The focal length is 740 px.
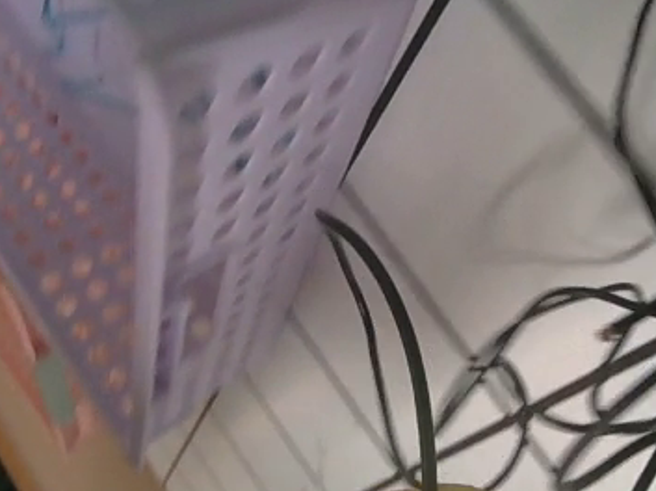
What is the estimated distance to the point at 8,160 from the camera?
1.326ft

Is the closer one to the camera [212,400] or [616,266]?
[616,266]

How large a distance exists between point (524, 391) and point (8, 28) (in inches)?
14.43

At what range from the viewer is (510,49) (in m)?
0.171

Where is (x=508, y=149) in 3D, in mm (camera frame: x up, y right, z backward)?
(25, 47, -186)

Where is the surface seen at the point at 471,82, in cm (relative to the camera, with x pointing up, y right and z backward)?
(4.2, 3.7, -18.6)

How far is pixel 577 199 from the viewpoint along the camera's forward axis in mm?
174

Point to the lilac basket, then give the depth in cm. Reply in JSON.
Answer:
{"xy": [249, 159], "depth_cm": 18.5}

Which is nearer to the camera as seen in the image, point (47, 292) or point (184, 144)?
point (184, 144)

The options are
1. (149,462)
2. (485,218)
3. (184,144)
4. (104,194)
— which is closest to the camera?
(184,144)

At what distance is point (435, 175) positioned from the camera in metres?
0.213

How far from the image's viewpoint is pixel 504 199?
0.194 m

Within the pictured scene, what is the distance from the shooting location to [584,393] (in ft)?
0.659

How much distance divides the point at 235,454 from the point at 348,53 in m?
0.387

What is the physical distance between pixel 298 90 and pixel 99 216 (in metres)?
0.242

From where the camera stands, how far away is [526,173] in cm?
18.4

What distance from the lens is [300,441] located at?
0.401 metres

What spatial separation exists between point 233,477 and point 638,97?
0.459m
